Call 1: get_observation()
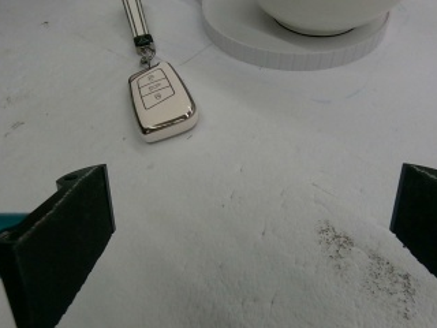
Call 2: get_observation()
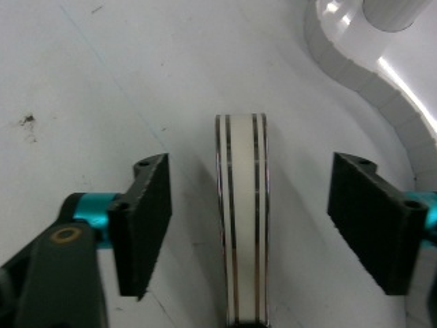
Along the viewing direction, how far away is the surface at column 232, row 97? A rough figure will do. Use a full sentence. In this image, the depth of the surface at column 232, row 97 is roughly 122 mm.
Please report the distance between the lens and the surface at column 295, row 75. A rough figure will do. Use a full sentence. The surface at column 295, row 75 sits 123 mm from the camera.
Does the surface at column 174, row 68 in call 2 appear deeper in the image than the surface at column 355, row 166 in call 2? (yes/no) yes
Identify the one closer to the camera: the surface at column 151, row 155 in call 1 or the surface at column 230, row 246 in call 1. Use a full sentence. Of the surface at column 151, row 155 in call 1 and the surface at column 230, row 246 in call 1, nearest the camera position is the surface at column 230, row 246 in call 1.
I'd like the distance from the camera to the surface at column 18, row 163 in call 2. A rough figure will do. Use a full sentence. Along the camera's viewing axis, the surface at column 18, row 163 in call 2 is 122 mm out.
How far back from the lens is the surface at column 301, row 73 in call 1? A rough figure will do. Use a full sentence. From the lens, the surface at column 301, row 73 in call 1 is about 230 mm away.
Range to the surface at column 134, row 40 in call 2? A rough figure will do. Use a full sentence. From the lens, the surface at column 134, row 40 in call 2 is about 129 mm away.
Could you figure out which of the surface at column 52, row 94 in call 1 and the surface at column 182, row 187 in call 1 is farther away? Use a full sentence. Depth comparison of the surface at column 52, row 94 in call 1 and the surface at column 182, row 187 in call 1: the farther is the surface at column 52, row 94 in call 1.
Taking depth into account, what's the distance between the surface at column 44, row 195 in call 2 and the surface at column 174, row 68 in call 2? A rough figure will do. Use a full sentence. From the surface at column 44, row 195 in call 2 to the surface at column 174, row 68 in call 2 it is 74 mm.
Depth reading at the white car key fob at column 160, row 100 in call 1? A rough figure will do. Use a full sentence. Relative to the camera, the white car key fob at column 160, row 100 in call 1 sits at a depth of 196 mm.
